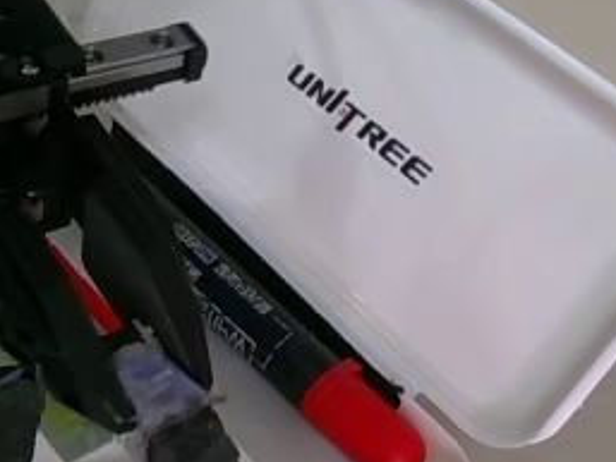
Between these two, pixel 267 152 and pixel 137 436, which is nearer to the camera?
pixel 137 436

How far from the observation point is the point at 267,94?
10.52 inches

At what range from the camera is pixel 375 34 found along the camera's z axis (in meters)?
0.246

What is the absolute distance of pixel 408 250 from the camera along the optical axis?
243mm

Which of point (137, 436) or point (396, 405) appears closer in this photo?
point (137, 436)

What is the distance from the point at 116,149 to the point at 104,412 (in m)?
0.062

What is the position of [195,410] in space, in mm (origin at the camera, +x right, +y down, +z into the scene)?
(-21, 34, 175)

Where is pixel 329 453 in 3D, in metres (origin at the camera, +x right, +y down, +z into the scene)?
(0.005, 0.057, 0.235)

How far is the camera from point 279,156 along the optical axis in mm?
266

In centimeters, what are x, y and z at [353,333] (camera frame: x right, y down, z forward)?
(1.2, 2.8, 24.9)

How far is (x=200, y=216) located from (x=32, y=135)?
78 mm

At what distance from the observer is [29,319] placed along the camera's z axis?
0.177 meters

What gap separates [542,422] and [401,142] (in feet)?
0.255

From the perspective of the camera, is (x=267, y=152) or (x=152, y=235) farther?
(x=267, y=152)

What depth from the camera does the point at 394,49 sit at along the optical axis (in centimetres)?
24.2

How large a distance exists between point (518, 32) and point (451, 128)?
0.091 feet

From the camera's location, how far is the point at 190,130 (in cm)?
28.4

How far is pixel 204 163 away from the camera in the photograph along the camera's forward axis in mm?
281

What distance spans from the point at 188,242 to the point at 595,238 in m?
0.108

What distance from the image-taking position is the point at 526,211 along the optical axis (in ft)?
0.727

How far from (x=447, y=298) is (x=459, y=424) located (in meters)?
0.032
